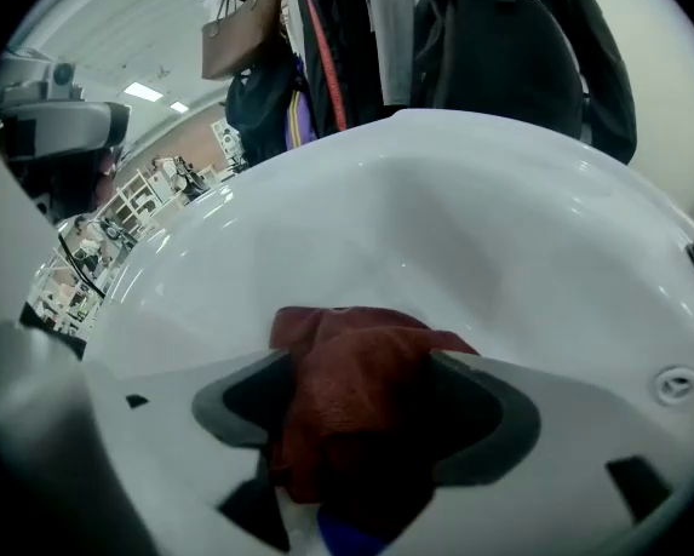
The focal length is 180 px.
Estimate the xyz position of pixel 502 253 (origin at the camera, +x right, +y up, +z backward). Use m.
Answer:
(0.094, 0.013, -0.089)

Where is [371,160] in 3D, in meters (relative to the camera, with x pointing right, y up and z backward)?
(0.019, 0.094, -0.128)

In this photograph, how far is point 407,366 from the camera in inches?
3.30

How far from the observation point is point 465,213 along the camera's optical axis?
0.100 meters

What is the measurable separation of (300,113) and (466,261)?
669 millimetres

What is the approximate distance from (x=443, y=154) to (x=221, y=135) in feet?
16.707

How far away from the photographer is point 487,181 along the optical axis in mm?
83

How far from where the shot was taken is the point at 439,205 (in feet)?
0.368

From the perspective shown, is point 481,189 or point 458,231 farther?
point 458,231

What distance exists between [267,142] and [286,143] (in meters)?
0.075

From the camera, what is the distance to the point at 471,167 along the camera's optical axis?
0.292 feet

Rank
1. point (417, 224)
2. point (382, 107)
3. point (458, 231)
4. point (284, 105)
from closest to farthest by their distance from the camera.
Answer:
1. point (458, 231)
2. point (417, 224)
3. point (382, 107)
4. point (284, 105)

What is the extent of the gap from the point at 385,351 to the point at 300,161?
17.3cm

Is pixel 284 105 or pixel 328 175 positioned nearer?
pixel 328 175

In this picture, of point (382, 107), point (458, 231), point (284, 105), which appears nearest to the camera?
point (458, 231)

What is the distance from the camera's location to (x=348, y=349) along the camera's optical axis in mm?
87

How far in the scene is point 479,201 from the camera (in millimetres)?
90

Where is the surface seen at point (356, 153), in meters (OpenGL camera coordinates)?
(0.007, 0.108, -0.137)

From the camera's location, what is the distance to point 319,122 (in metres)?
0.419

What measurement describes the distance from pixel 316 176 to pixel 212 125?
5087mm

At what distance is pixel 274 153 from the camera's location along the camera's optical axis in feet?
1.963

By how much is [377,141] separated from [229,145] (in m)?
4.940

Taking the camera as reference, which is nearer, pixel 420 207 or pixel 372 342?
pixel 372 342
